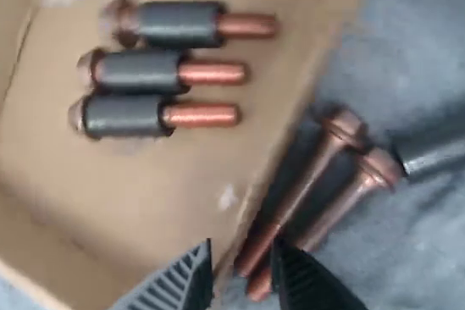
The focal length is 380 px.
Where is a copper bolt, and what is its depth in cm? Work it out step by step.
Position in the image: (184, 114)
Endpoints: (161, 115), (239, 115)
Apparent size = 239 − 161 = 78 px
Physical size ≈ 3.3 cm
Distance from the camera = focal length × physical size / apparent size = 380 × 3.3 / 78 = 16.1 cm
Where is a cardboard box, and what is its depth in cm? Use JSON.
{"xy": [80, 216], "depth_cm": 18.2}
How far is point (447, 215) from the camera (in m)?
0.14
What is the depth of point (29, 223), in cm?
18.3
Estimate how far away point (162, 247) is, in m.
0.17
